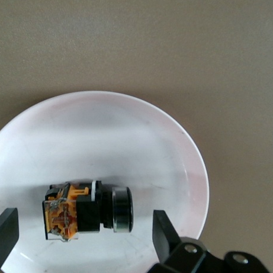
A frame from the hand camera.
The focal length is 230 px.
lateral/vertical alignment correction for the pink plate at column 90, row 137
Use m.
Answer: 0.001 m to the right, 0.053 m up
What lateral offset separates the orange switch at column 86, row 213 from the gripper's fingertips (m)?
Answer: 0.001 m to the left
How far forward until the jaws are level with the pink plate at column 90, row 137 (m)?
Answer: 0.025 m
